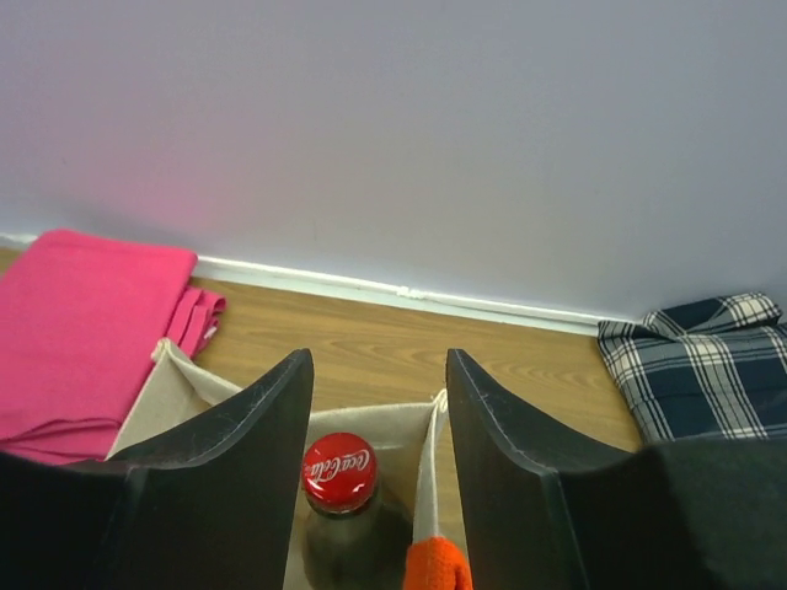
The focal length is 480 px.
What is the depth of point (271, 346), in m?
0.545
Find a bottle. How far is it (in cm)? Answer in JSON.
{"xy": [359, 529], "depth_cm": 18.7}
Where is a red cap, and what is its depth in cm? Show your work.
Position in the image: (340, 464)
Edges: (339, 433), (339, 511)
Apparent span = 511 - 433 = 78 px
Physical span ≈ 2.6 cm
Distance from the camera = focal length · physical span / apparent span = 480 · 2.6 / 78 = 16.0 cm
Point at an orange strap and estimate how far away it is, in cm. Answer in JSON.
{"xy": [438, 566], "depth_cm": 16.9}
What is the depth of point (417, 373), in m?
0.520
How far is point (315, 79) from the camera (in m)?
0.424
